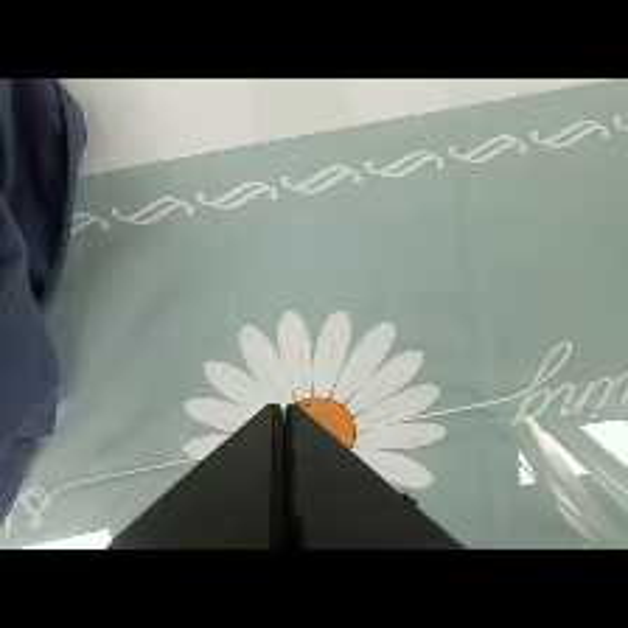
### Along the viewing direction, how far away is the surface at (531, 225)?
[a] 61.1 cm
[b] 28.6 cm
b

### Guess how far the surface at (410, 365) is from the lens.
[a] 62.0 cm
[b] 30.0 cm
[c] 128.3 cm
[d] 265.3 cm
b

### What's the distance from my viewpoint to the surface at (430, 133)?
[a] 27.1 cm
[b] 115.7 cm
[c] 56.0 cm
a

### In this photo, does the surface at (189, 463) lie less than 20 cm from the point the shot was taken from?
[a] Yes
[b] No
b

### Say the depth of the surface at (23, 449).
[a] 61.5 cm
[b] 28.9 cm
b

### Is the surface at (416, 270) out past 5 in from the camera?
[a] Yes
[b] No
a

